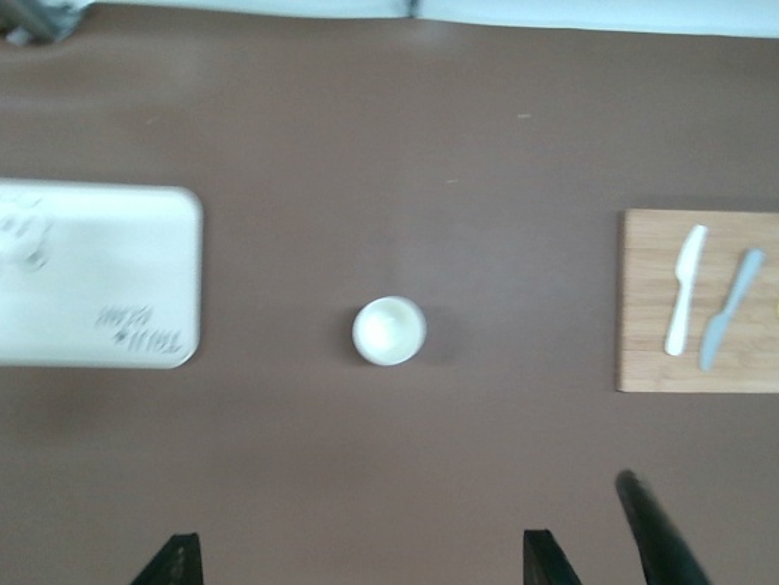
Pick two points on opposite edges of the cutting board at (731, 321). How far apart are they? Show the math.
Actual size ≈ 23.5 cm
Opposite edges: (731, 391), (733, 213)
Size in the image = √((733 - 731)² + (391 - 213)²) = 178 px
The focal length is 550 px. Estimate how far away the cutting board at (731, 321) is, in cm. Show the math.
Depth = focal length × actual size / size in the image = 550 × 23.5 / 178 = 72.6 cm
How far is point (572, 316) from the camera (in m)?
0.720
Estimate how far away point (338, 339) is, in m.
0.705
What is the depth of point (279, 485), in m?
0.708
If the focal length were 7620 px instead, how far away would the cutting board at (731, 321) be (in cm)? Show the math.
Depth = focal length × actual size / size in the image = 7620 × 23.5 / 178 = 1006.0 cm
